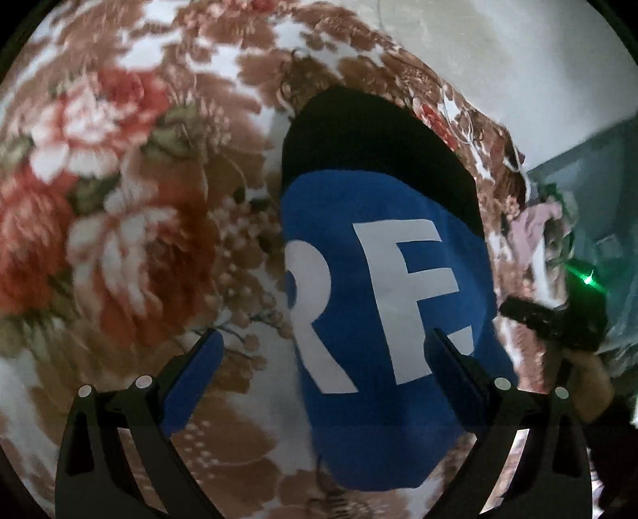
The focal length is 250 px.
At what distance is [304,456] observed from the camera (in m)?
0.156

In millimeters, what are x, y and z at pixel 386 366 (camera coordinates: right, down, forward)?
(39, 61, 129)

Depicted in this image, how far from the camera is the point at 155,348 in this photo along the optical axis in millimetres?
134

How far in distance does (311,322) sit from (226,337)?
6.8 centimetres

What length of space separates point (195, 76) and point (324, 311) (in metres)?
0.302

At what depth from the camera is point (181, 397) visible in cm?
6.7

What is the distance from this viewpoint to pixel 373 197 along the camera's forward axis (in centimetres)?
17.2

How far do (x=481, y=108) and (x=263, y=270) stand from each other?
35.05 inches

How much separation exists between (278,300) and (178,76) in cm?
28.2

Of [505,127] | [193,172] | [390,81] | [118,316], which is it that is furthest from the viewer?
[505,127]

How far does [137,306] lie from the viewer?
13.5 cm

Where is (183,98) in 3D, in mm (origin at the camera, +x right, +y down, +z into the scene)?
(-146, -173, 195)

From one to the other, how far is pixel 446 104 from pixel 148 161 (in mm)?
702

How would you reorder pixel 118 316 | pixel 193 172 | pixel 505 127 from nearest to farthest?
pixel 118 316
pixel 193 172
pixel 505 127

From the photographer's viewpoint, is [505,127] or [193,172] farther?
[505,127]

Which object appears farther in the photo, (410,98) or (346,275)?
(410,98)

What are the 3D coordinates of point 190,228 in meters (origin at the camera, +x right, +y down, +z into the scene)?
(-0.100, -0.024, 0.173)

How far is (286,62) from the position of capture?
1.023ft

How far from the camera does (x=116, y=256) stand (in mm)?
135

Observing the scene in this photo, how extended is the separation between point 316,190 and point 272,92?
205mm

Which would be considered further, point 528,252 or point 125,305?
point 528,252

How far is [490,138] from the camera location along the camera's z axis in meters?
0.633

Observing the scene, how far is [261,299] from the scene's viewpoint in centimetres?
18.7
